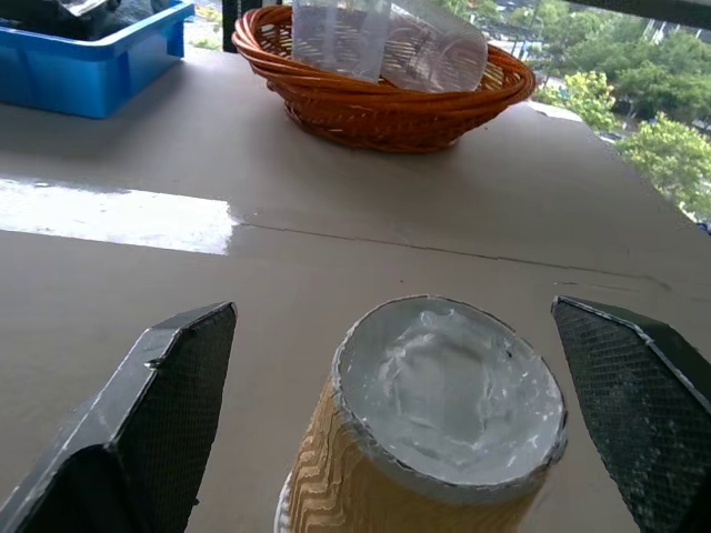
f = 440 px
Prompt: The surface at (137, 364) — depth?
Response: 0.067 m.

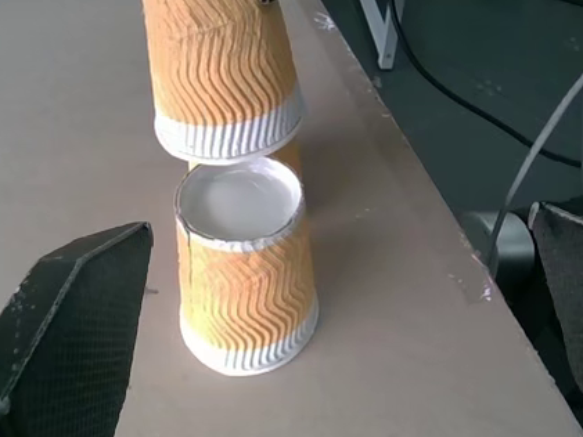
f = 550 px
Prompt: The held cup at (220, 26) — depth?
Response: 0.198 m.

